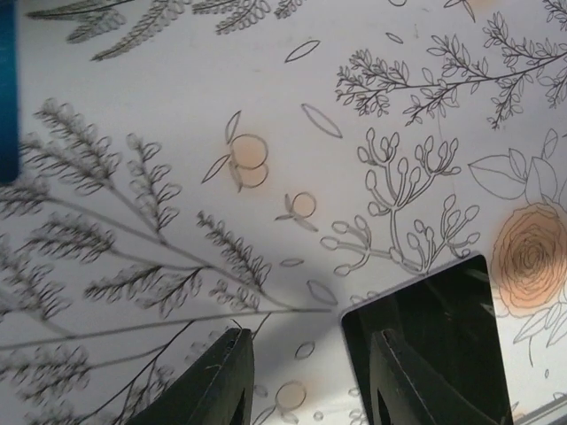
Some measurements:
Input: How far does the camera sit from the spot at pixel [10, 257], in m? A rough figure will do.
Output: 0.09m
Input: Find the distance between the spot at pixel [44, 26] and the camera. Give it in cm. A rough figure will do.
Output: 8cm
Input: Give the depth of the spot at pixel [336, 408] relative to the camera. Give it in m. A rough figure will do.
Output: 0.11m
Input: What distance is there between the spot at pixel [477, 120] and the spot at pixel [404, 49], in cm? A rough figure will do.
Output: 3cm
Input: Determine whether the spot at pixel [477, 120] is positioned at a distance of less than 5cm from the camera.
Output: no
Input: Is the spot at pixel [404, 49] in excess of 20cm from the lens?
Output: no
